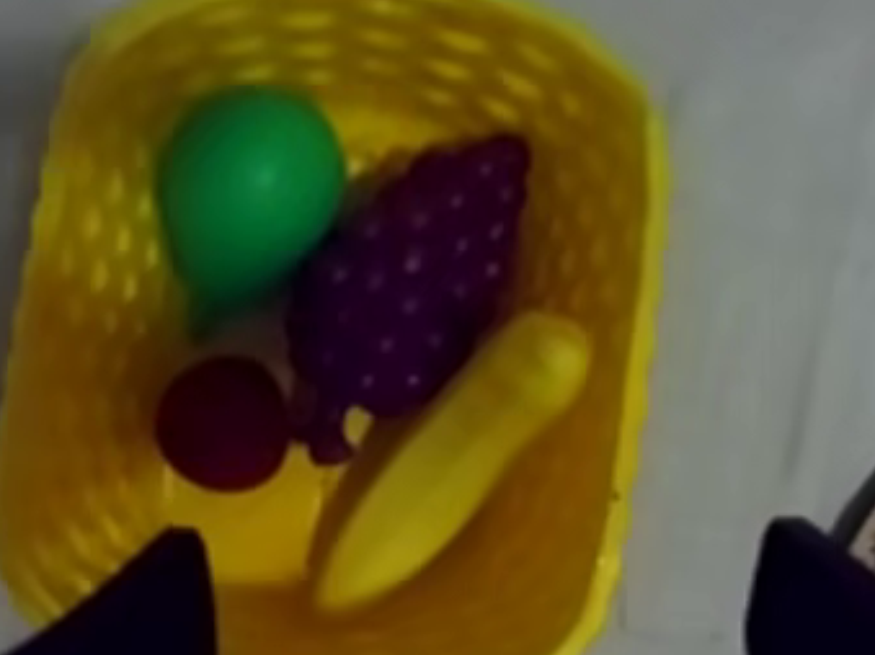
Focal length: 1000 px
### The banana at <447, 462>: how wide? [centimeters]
3.4cm

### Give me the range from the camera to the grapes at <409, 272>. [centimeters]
33.9cm

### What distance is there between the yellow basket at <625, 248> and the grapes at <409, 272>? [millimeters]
76mm

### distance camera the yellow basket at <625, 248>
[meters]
0.307m

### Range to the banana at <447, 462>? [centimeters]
32.9cm

